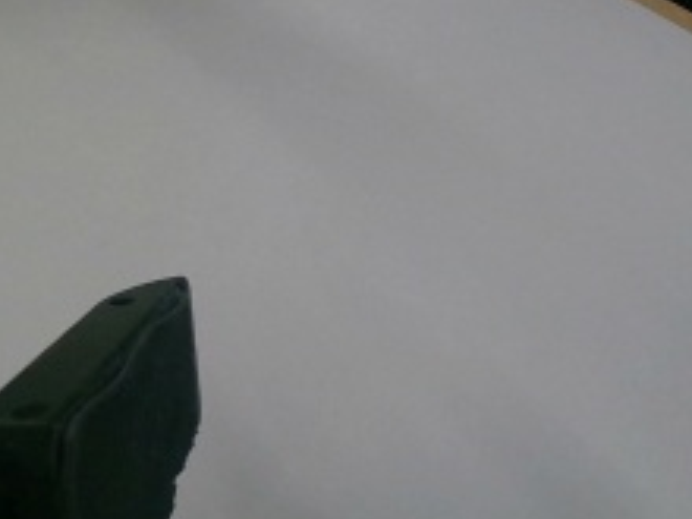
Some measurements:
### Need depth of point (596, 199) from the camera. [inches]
Point (596, 199) sits about 9.8 inches away.

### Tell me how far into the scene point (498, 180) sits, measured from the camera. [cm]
About 24.6 centimeters from the camera.

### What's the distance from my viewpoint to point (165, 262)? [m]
Depth: 0.192 meters.

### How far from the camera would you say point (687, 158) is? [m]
Point (687, 158) sits about 0.282 meters away.

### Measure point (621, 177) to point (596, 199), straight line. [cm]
Estimated: 2.3 centimeters.

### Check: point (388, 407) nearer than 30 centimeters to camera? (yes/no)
yes

